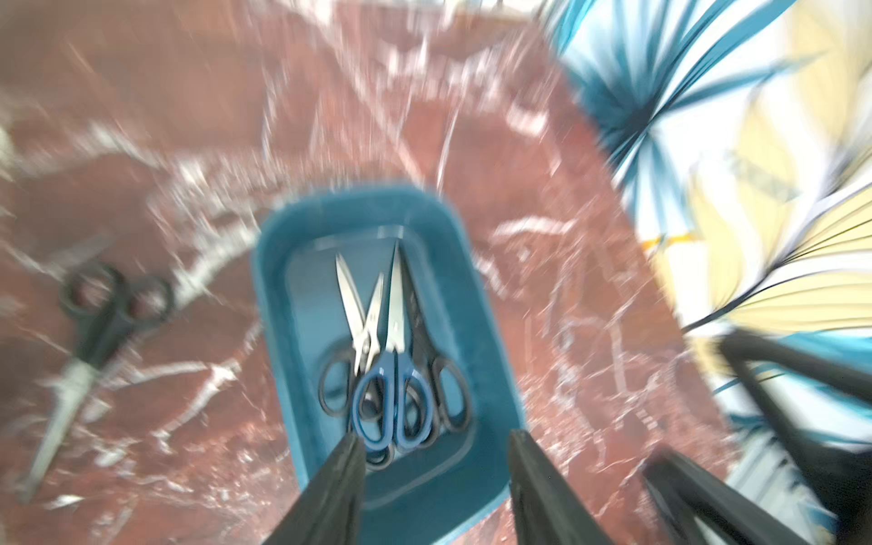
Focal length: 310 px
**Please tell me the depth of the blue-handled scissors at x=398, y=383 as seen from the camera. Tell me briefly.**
253 mm or so.

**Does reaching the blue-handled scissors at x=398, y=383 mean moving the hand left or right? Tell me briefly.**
left

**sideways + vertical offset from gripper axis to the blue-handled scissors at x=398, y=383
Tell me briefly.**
You'd move 31 mm to the left and 104 mm down.

